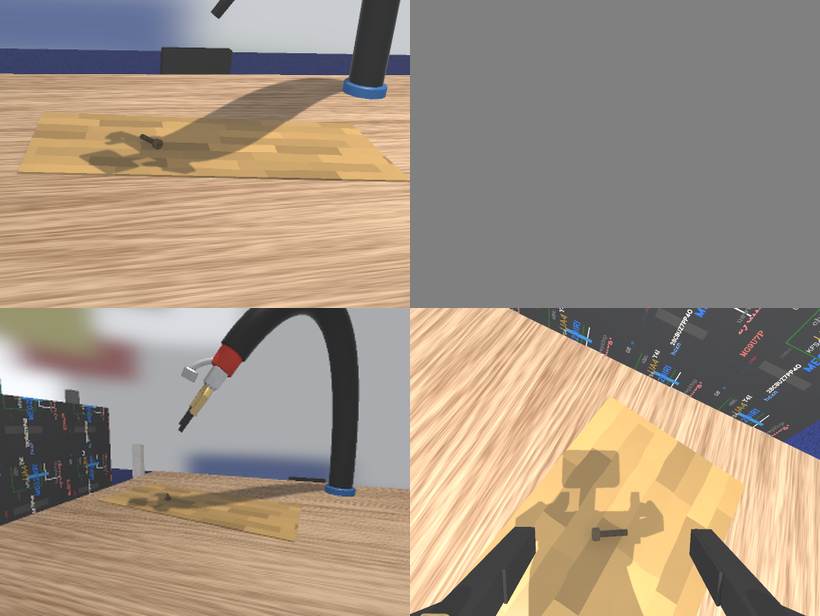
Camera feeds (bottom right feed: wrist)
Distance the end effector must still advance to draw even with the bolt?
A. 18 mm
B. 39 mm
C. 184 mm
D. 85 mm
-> C
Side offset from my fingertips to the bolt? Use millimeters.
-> 8 mm left
